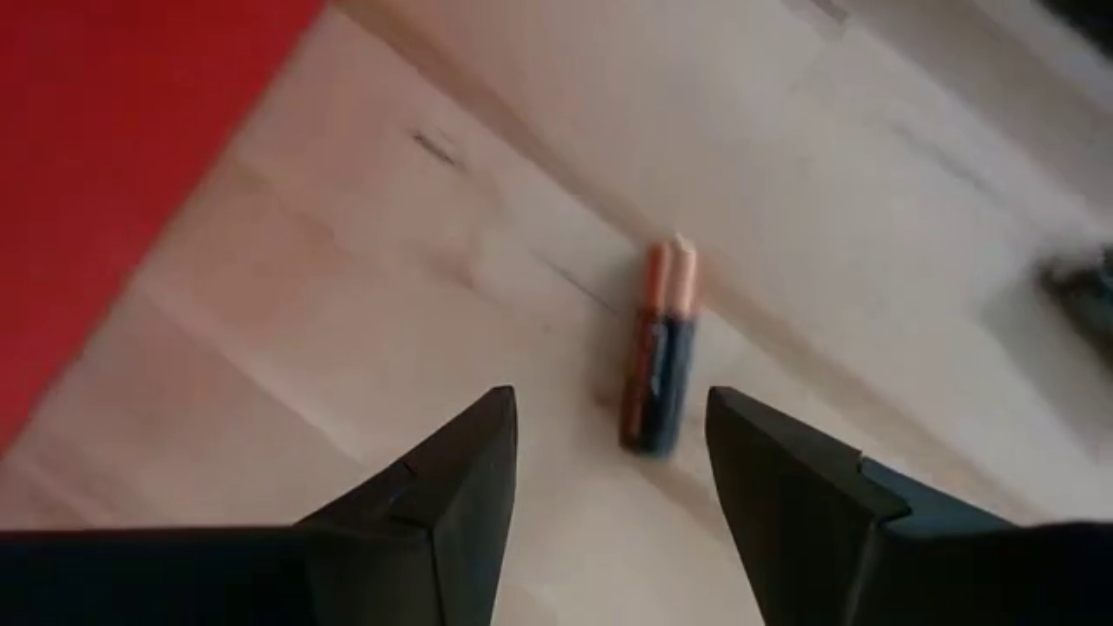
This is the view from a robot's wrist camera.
Query: Can you tell how far the loose battery is from the camera in centimeters? Reply in plain English.
Result: 12.9 centimeters.
Query: How broad is the loose battery in centimeters? Reply in plain English.
Result: 1.3 centimeters
Query: Along whichever side is longest, how long is the loose battery in centimeters? Reply in plain English.
Result: Around 5.3 centimeters long.
